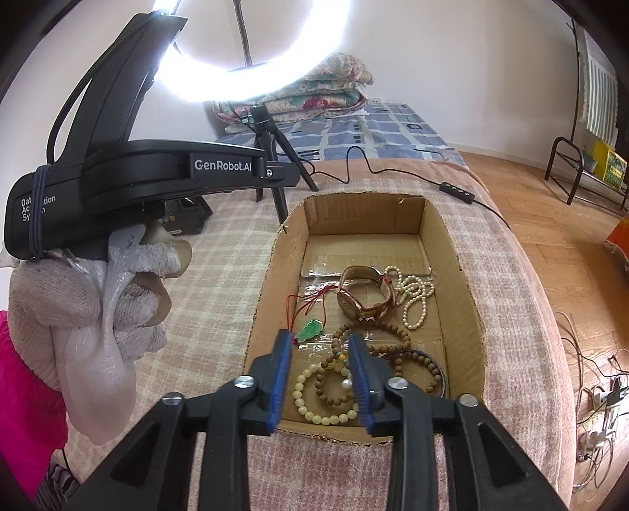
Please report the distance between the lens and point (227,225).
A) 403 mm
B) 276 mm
A) 403 mm
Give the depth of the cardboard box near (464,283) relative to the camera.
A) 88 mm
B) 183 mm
B) 183 mm
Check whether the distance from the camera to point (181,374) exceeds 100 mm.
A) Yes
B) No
A) Yes
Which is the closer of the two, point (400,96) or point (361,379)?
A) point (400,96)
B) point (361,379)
B) point (361,379)
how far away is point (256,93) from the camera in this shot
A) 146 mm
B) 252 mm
B) 252 mm
